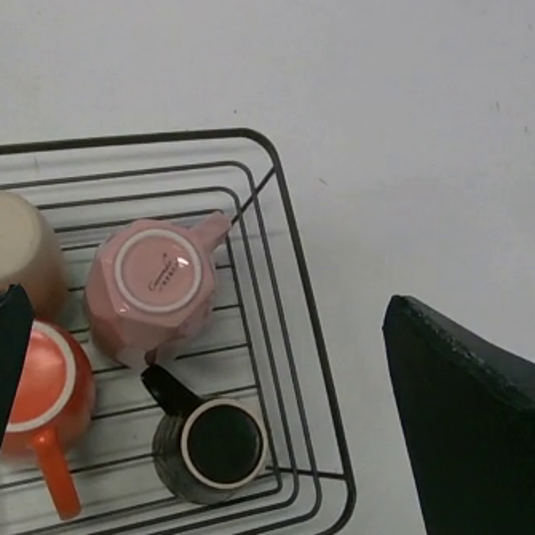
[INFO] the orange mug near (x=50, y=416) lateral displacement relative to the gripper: left 9 centimeters
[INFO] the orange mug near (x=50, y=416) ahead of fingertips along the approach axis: 5 centimeters
